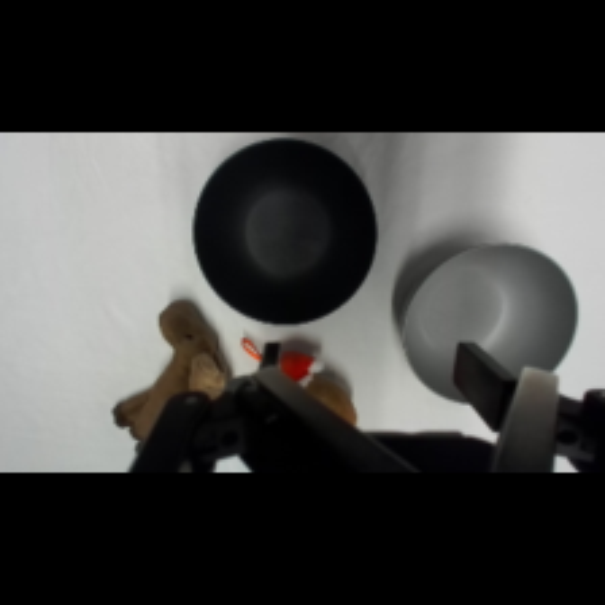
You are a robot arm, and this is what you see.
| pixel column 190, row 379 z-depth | 35.8 cm |
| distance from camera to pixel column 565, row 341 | 36.0 cm |
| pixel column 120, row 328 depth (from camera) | 40.7 cm |
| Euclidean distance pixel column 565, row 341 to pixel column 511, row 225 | 14.2 cm |
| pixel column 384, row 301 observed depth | 39.6 cm |
